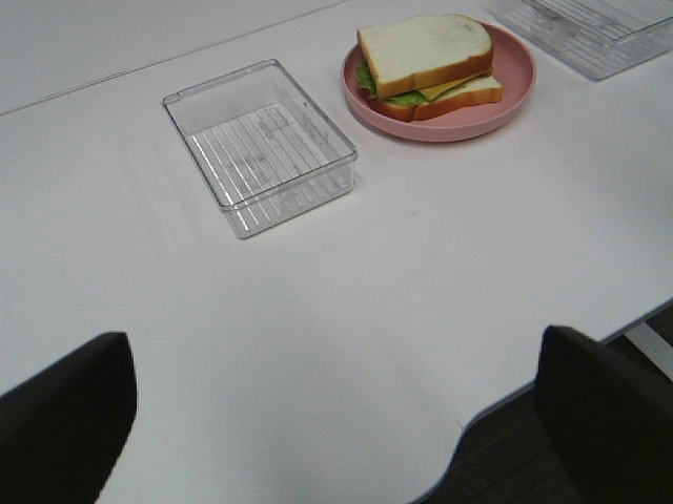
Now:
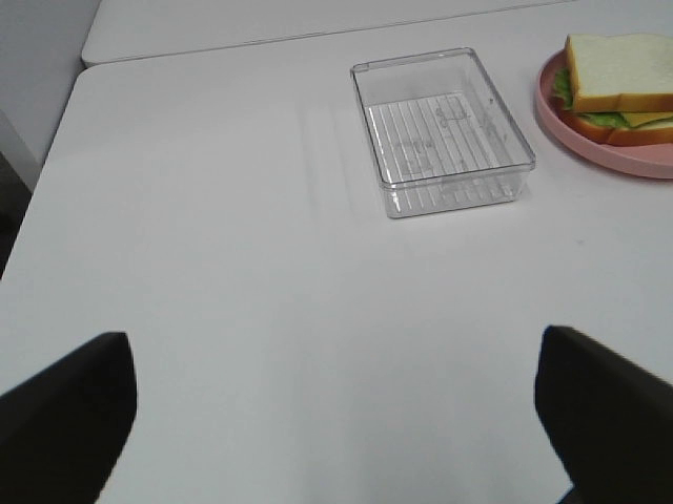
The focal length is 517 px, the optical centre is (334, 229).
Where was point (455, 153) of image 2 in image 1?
[287, 161]
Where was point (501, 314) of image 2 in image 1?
[365, 298]
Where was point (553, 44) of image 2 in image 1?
[349, 40]
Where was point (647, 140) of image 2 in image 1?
[445, 108]
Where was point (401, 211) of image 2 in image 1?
[249, 229]
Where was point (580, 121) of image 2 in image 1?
[388, 105]
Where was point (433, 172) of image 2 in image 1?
[271, 184]
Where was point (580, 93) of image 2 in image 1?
[380, 80]
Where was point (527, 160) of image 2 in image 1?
[349, 151]
